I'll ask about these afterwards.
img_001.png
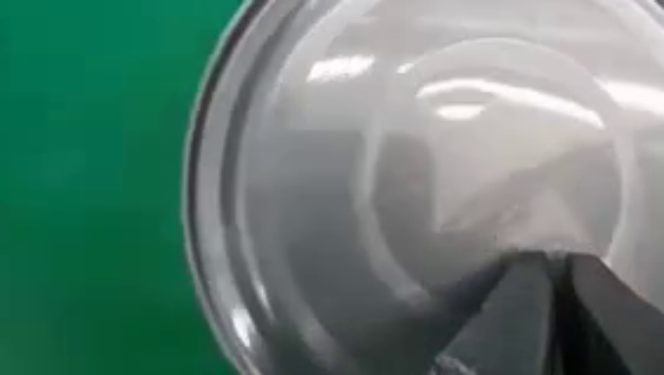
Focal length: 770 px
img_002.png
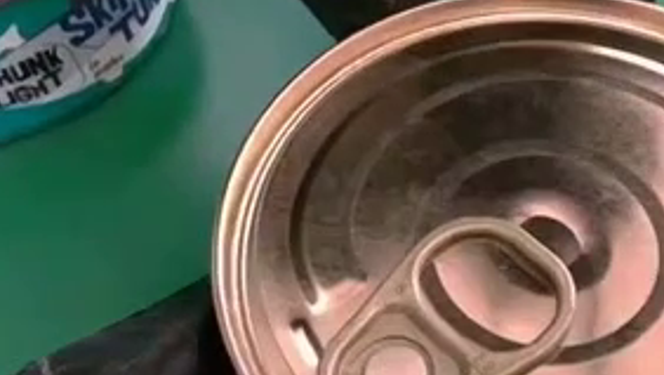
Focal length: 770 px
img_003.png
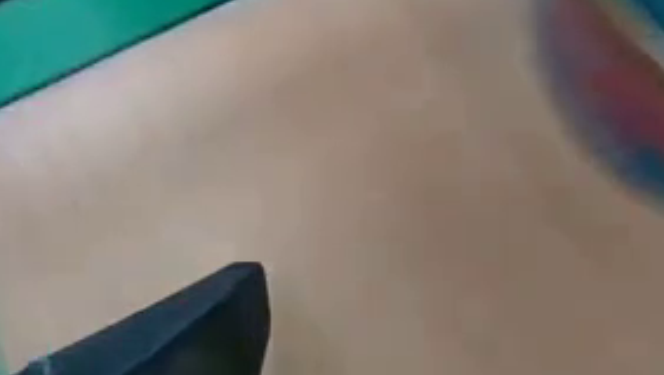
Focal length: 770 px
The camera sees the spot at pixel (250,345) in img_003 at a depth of 0.103 m.
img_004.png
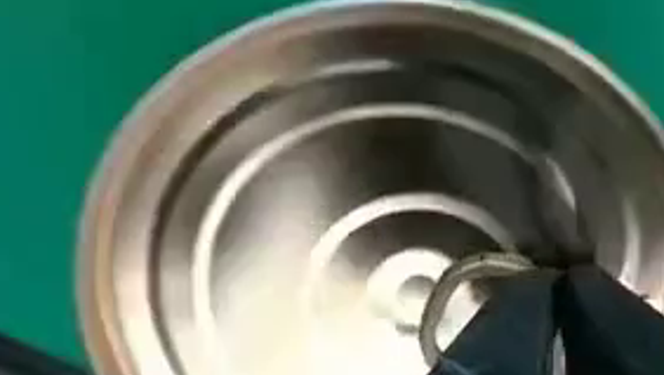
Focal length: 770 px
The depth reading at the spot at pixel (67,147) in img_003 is 0.174 m.
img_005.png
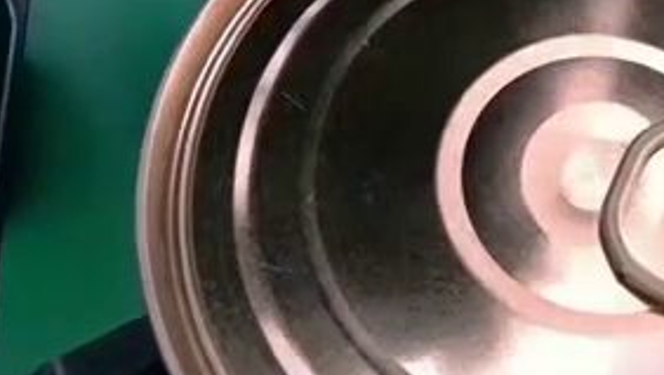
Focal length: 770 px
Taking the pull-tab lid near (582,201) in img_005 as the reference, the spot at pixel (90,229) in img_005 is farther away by 0.060 m.
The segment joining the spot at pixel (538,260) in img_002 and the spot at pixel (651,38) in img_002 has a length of 0.034 m.
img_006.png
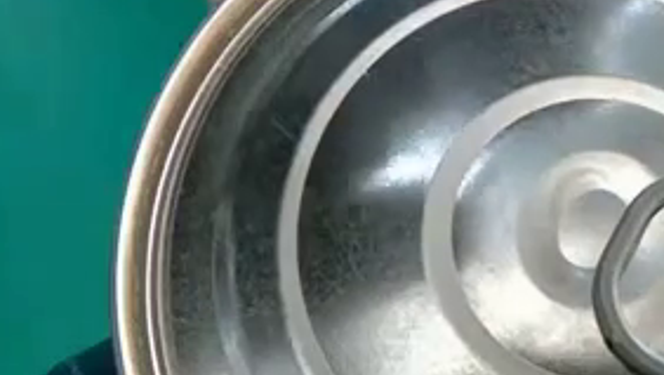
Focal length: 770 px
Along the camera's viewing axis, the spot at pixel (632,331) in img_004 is 0.077 m out.
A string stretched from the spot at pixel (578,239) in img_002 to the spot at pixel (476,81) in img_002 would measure 0.025 m.
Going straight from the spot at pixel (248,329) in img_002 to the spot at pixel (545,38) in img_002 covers 0.052 m.
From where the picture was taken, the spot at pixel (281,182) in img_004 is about 0.126 m away.
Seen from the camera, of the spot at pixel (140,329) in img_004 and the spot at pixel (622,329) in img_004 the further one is the spot at pixel (140,329) in img_004.
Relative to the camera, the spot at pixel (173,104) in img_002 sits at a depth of 0.164 m.
